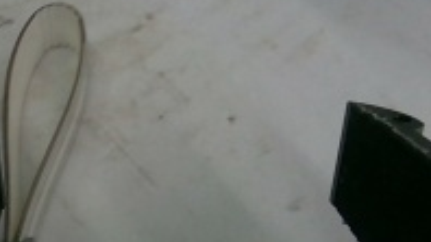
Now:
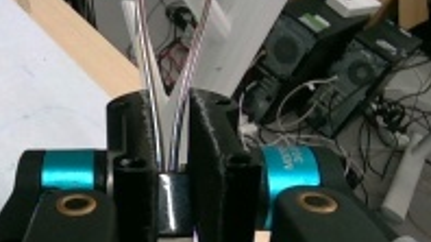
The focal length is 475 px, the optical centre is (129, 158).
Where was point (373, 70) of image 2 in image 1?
out of view
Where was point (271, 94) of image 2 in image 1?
out of view
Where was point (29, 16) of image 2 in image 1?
out of view
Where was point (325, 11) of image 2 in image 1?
out of view
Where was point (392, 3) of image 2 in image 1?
out of view
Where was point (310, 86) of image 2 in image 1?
out of view
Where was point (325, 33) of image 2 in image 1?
out of view
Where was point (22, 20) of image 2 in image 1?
out of view
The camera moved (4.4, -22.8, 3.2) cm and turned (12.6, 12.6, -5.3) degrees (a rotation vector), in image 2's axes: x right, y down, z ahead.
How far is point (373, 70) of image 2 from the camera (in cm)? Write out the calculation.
Match in image 1: out of view, so can't triangulate
Estimated depth: about 147.7 cm
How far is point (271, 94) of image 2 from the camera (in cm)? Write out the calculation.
Match in image 1: out of view, so can't triangulate
Estimated depth: about 144.7 cm
